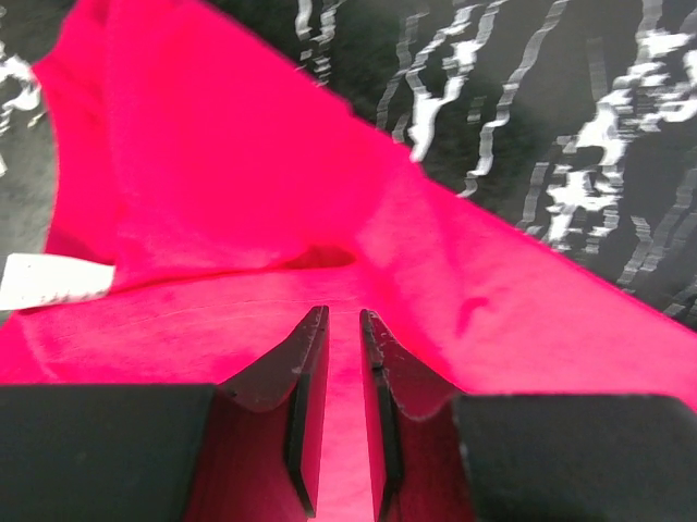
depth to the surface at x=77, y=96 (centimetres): 15
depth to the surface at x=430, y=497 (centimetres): 5
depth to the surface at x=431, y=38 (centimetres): 18
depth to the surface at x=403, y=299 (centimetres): 21
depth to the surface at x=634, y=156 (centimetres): 23
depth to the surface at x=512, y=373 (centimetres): 27
